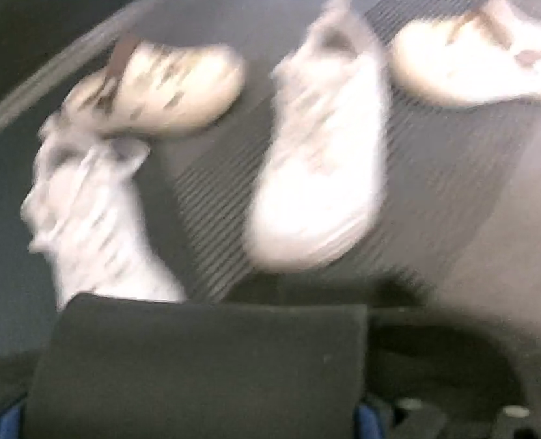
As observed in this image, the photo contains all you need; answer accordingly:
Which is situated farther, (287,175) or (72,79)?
(72,79)

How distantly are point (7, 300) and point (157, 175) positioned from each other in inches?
9.04

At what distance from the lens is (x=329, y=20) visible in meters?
0.482

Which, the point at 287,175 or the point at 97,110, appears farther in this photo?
the point at 97,110

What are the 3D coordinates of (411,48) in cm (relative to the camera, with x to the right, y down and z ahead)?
(16.5, -19.5, 51.1)

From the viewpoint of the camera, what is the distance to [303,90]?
0.426 meters

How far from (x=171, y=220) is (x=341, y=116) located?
0.689 feet

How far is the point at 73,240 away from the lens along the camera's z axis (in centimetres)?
39.6

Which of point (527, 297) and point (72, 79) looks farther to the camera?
point (72, 79)

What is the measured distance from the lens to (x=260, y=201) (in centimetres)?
41.6

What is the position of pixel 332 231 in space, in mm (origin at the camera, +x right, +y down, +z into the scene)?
(52, 9, 406)

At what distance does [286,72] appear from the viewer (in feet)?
1.432

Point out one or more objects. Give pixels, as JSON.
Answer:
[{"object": "black slipper", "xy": [196, 375]}]

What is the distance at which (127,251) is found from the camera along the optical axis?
1.335 feet

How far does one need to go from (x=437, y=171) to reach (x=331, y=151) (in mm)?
129

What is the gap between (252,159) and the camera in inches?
21.21

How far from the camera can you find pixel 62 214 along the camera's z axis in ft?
1.322

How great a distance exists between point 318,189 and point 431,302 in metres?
0.136
